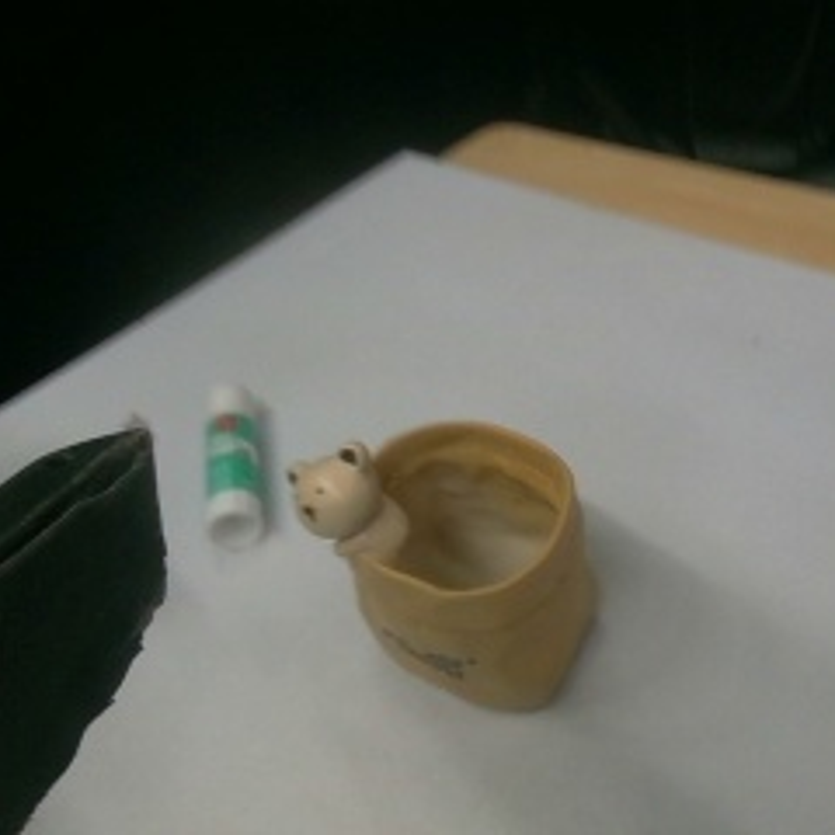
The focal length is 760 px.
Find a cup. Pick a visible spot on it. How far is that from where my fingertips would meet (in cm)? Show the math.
Where the fingertips would meet: pixel (510, 461), depth ≈ 11.2 cm
Cup: pixel (471, 565), depth ≈ 30.2 cm
Forward = object depth - fingertip depth = 30.2 - 11.2 = 19.0 cm
Right of the fingertips ≈ -0.1 cm
Down from the fingertips ≈ 5.3 cm
Distance = √(forward² + right² + down²) = √(19.0² + (-0.1)² + 5.3²) = 19.7 cm
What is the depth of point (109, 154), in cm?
105.7
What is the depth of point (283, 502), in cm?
36.6
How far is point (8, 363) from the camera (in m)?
1.063
